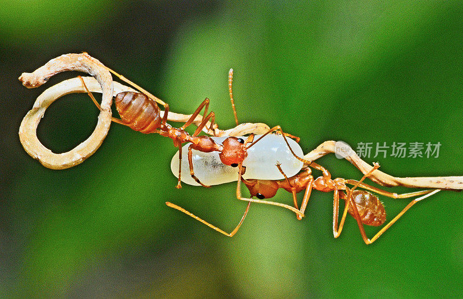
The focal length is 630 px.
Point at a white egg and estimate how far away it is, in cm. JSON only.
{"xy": [252, 163], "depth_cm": 3.7}
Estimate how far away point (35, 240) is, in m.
0.048
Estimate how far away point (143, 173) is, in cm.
4.7
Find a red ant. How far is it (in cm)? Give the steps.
Location: (323, 183)
Edges: (168, 204), (439, 190)
Size in pixels = √((439 - 168)² + (204 - 190)²) = 271 px
Physical size ≈ 1.7 cm
Depth = focal length × physical size / size in pixels = 630 × 1.7 / 271 = 4.0 cm
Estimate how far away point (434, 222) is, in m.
0.042
